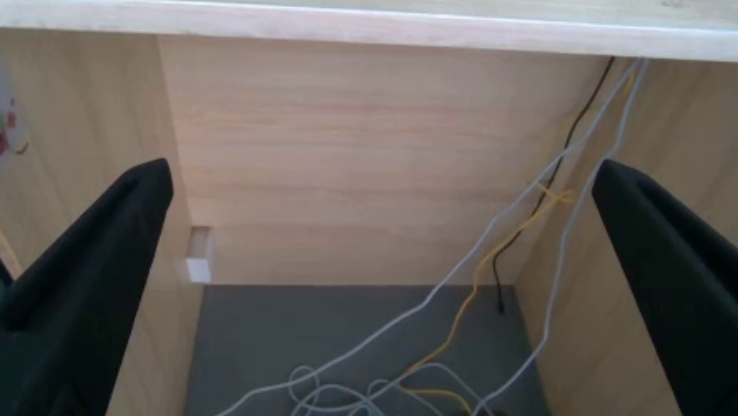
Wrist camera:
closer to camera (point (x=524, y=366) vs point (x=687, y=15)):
Point (x=687, y=15).
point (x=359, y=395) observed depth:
108.9 centimeters.
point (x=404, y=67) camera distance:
84.7 centimeters.
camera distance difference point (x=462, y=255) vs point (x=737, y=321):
110.8 centimeters.
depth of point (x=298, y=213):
106.2 centimeters.
